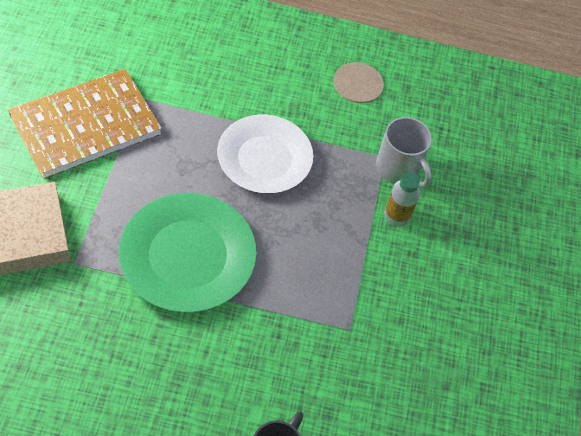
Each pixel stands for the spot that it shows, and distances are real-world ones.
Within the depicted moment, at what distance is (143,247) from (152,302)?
10.0 centimetres

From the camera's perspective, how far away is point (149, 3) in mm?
1702

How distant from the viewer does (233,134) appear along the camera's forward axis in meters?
1.547

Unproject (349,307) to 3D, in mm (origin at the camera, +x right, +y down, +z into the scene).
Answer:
(92, 140, 1413)

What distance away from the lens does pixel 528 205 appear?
155.1cm

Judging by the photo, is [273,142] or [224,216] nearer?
[224,216]

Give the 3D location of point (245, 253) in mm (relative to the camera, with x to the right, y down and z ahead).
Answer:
(-70, 56, 1429)

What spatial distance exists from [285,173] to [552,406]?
56.6 cm

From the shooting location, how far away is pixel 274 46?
167.9cm

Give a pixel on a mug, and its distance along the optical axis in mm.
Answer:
[405,141], 1559 mm

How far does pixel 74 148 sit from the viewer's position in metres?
1.494

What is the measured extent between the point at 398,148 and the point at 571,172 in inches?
12.44

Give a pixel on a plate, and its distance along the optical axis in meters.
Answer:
(264, 153), 1.544 meters

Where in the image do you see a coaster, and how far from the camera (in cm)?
(358, 82), 164.9 cm

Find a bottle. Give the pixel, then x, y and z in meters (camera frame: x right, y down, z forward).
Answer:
[403,200], at (0.179, -0.028, 1.438)

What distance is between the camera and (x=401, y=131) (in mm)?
1538

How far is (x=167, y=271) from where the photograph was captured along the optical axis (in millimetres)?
1410

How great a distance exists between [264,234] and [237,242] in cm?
5.0

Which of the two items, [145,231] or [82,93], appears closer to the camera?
[145,231]

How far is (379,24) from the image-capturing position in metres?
2.900
